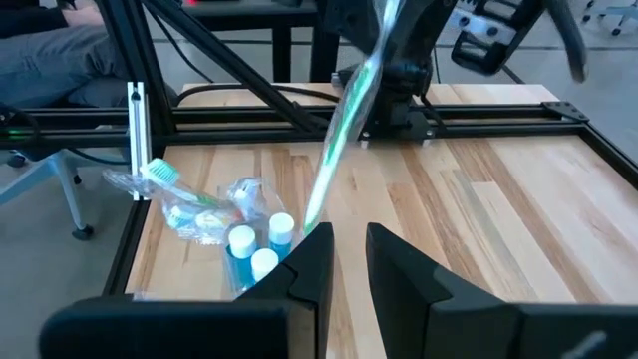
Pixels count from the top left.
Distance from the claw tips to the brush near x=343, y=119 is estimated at 3.2 in.
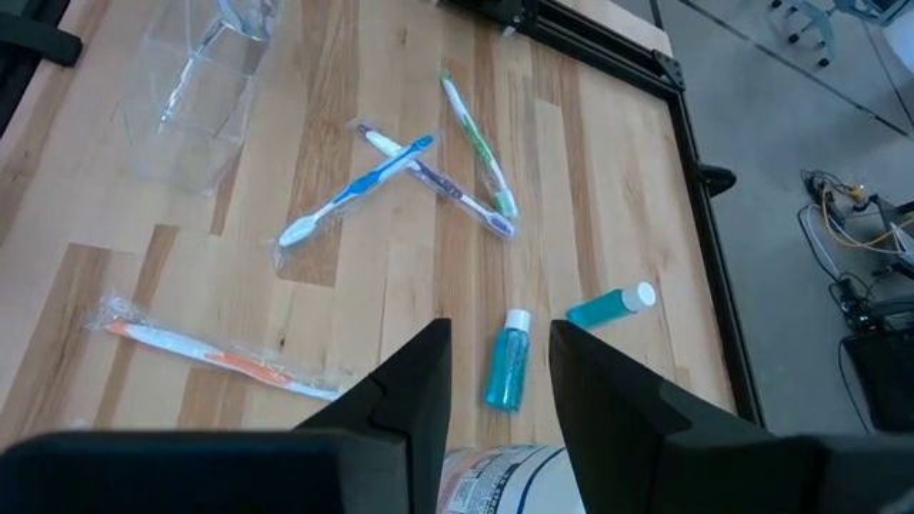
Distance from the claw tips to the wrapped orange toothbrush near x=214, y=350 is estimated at 11.0 in.
